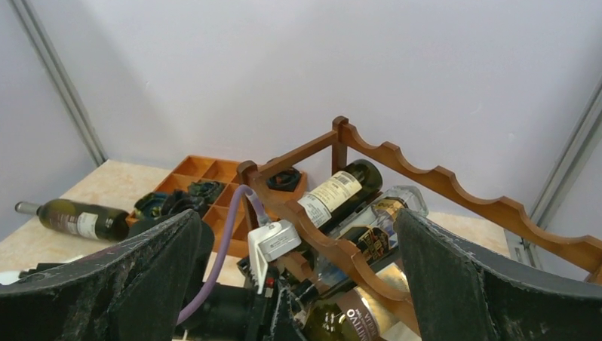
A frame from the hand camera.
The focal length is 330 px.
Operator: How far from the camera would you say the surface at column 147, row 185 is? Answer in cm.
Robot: approximately 89.4 cm
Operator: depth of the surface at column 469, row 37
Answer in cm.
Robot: approximately 56.0 cm
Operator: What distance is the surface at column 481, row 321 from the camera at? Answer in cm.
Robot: approximately 7.8 cm
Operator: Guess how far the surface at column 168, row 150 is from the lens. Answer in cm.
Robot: approximately 93.5 cm
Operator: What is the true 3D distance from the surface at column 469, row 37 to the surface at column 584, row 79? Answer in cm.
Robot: approximately 20.8 cm
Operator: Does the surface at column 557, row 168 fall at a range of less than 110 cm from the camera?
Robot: yes
